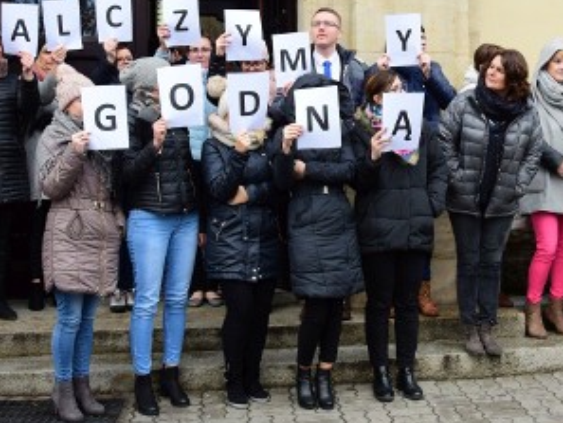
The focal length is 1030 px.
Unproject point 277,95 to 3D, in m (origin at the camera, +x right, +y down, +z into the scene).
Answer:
(-0.02, -0.75, 6.74)

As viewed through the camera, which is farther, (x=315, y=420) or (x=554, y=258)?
(x=554, y=258)

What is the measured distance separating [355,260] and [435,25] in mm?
2543

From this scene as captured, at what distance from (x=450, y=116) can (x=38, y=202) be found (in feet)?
9.58

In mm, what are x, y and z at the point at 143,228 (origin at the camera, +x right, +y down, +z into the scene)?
(-802, 96, 6180)

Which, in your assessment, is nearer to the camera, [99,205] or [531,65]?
[99,205]

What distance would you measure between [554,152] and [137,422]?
3.32m

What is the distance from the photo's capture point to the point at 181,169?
6.19 metres

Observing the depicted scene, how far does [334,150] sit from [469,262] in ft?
4.27

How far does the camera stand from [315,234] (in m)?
6.15

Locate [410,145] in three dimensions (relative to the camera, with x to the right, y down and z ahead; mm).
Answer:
(773, -398, 6159)

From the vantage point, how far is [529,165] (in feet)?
22.0

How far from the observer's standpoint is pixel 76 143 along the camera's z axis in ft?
19.1

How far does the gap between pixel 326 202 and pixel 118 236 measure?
4.02 ft

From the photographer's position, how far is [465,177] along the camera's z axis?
6.68 m

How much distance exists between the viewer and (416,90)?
7343 mm

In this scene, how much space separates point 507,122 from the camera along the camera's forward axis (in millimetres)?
6686

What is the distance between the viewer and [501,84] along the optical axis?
260 inches

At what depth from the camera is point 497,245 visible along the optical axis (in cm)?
682

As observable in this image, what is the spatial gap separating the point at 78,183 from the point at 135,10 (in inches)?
111

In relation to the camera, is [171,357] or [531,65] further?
[531,65]
